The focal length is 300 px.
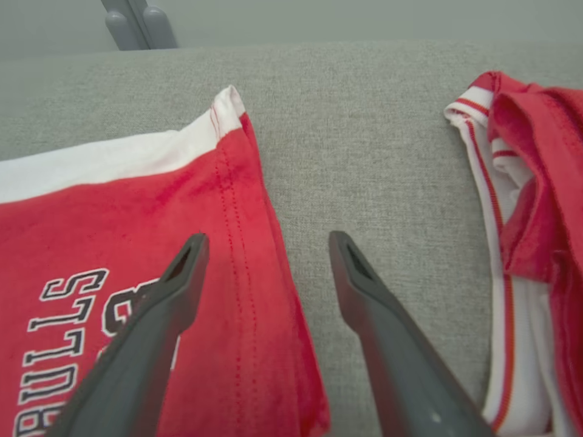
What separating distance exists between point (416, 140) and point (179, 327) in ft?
0.482

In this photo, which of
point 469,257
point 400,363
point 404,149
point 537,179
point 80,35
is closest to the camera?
point 400,363

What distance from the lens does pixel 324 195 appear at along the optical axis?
0.485ft

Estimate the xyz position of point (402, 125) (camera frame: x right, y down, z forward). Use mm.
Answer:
(60, -50, 170)

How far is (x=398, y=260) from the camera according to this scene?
0.439ft

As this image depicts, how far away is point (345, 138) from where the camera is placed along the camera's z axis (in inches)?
6.50

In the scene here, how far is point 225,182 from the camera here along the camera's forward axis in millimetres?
136

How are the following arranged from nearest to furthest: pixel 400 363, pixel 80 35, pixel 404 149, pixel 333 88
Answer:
1. pixel 400 363
2. pixel 404 149
3. pixel 333 88
4. pixel 80 35

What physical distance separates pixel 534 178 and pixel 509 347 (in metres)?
0.065

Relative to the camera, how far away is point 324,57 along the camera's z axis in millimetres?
204

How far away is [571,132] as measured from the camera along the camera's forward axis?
120mm

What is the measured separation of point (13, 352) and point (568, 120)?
0.771 feet

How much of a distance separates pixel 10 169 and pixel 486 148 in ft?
0.819

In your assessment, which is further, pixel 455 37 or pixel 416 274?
pixel 455 37

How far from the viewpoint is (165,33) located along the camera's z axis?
49.6 cm

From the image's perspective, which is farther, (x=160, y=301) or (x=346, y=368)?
(x=346, y=368)

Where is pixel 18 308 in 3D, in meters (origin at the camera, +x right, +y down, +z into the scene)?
(-0.112, 0.037, 0.110)

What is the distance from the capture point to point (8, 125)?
17.2cm

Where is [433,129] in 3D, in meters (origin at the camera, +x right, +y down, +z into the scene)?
(0.075, -0.047, 0.169)

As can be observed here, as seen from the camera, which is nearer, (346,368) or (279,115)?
(346,368)

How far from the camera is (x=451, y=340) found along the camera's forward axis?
0.394 ft

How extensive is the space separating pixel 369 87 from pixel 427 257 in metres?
0.109

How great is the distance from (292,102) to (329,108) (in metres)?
0.022
